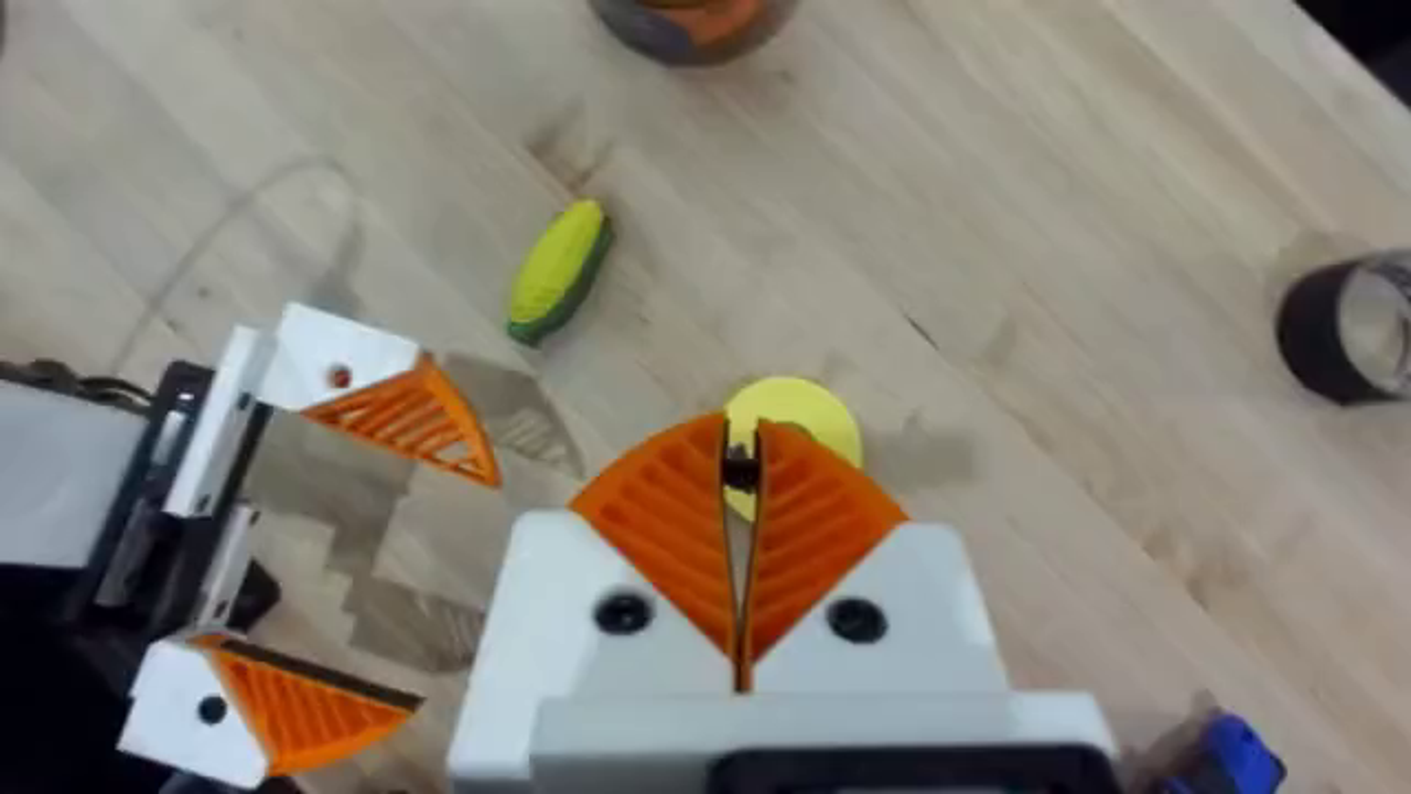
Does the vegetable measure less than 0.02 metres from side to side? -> No.
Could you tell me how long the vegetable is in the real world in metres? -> 0.092 metres.
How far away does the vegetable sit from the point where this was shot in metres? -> 0.453 metres.
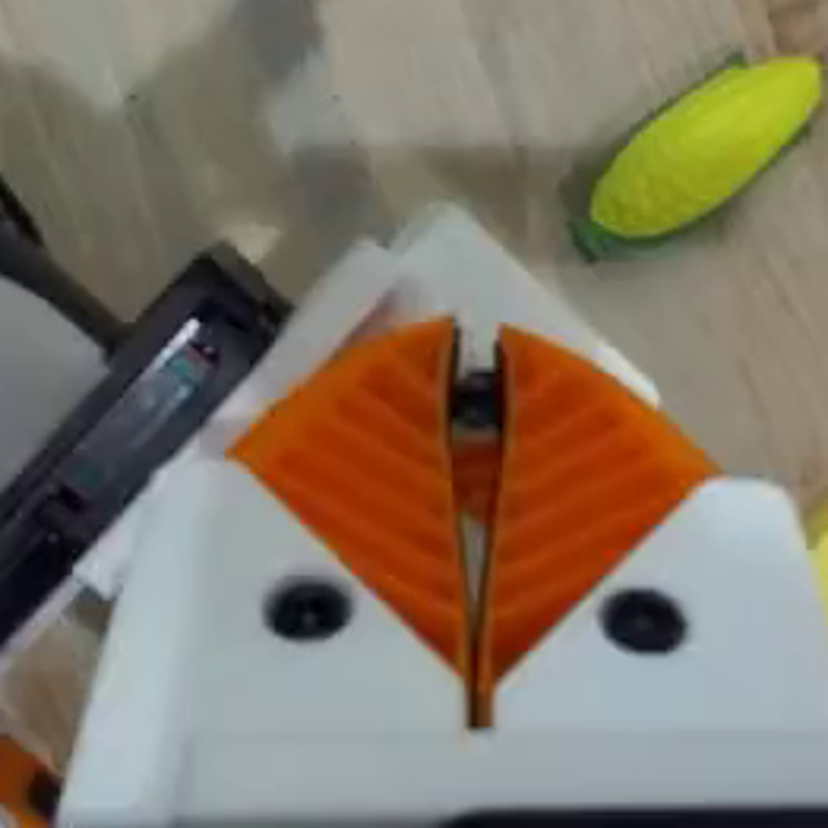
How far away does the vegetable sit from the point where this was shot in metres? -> 0.341 metres.
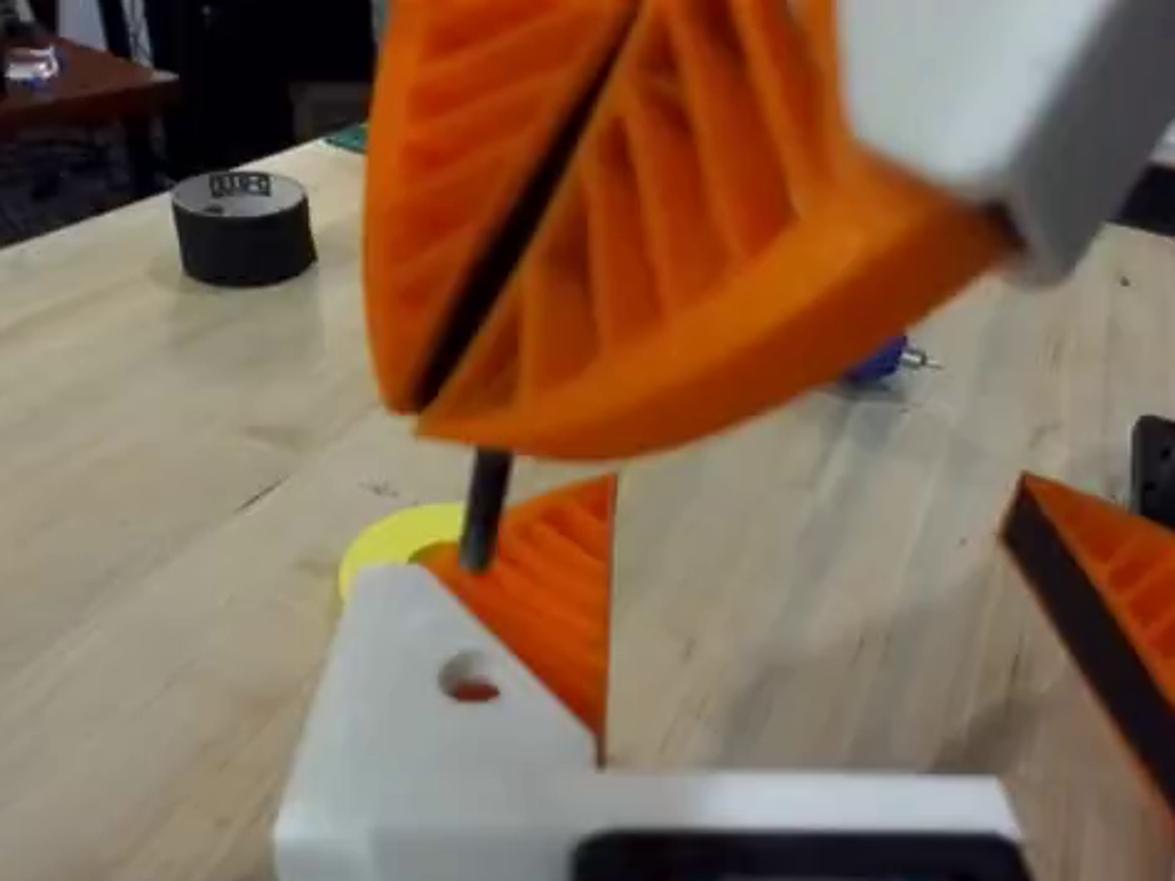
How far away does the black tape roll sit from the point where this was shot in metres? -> 0.563 metres.
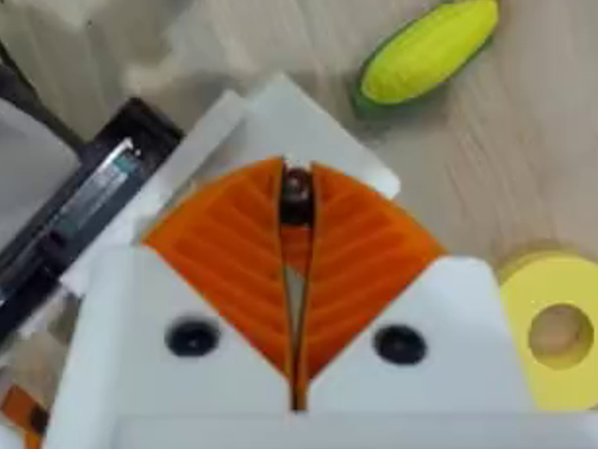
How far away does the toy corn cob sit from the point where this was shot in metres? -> 0.355 metres.
